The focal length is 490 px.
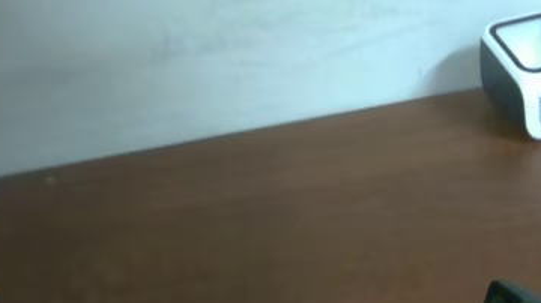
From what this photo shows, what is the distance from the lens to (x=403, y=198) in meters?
0.463

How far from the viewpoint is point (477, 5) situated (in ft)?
1.858

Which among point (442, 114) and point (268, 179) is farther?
point (442, 114)

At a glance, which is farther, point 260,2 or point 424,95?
point 424,95

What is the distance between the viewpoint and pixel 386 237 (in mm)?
424

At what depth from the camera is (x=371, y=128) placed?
589 mm

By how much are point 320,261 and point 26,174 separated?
18.90 inches

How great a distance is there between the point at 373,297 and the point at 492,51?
1.012 ft

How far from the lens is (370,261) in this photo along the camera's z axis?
403 mm

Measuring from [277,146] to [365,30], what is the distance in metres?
0.175

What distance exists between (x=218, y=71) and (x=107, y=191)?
20.4cm

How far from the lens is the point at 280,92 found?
0.628 metres

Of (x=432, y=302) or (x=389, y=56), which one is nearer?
(x=432, y=302)

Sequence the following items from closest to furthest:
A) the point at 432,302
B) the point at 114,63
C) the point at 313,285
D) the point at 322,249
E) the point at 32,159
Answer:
the point at 432,302
the point at 313,285
the point at 322,249
the point at 114,63
the point at 32,159

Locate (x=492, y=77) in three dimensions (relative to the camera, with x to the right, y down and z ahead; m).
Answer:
(0.241, -0.082, 0.541)

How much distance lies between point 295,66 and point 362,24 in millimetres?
95

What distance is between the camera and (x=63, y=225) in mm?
548

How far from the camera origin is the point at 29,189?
645 mm

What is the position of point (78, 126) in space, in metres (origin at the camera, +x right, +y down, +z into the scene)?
(-0.266, -0.034, 0.663)

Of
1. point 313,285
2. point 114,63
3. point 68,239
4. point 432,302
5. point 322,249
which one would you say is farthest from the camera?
point 114,63

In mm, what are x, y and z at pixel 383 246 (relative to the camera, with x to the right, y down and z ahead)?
(94, 80, 415)

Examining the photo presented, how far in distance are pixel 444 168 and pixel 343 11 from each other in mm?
218

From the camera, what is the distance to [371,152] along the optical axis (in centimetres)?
54.3
